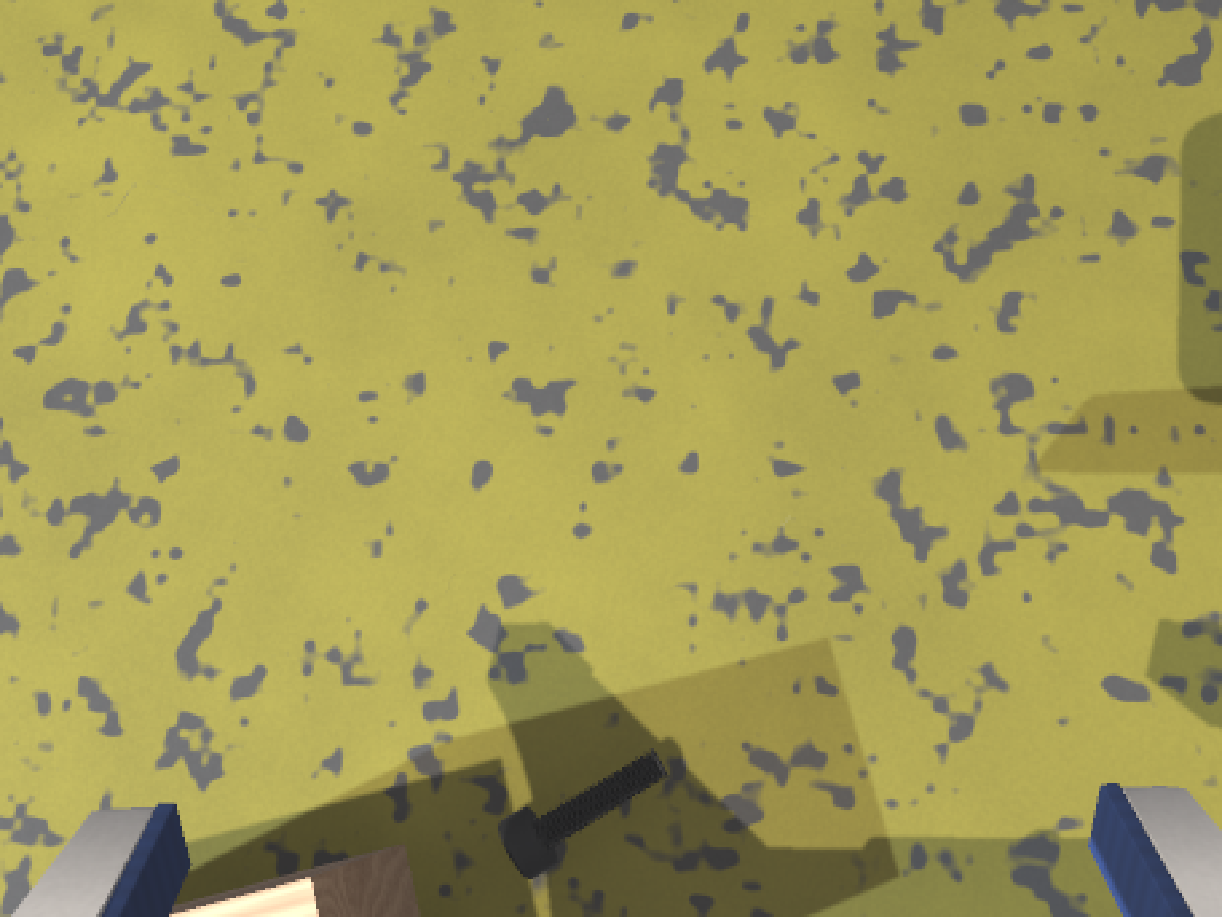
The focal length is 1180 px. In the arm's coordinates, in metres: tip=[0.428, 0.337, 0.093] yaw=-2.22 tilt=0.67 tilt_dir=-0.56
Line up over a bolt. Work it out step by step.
Bolt: pixel (572, 816)
Spot straight below the gripper: (669, 788)
Gap right in the image ≈ -0.013 m
Gap up in the image ≈ -0.004 m
Image right, in the arm's axes = (cos(yaw), sin(yaw)) = (cos(-2.22), sin(-2.22)) = (-0.605, -0.797)
Image up, in the arm's axes = (-sin(yaw), cos(yaw)) = (0.797, -0.605)
Move = gap right × image right + gap up × image up = -0.013 × (-0.605, -0.797) + (-0.004) × (0.797, -0.605) = (0.005, 0.013) m
New position = tip + move = (0.428, 0.337) + (0.005, 0.013) = (0.433, 0.350) m
Distance to move = √(0.005² + 0.013²) = 0.014 m
Lined up before the move (within 0.02 m)? 0.014 < 0.02, so yes
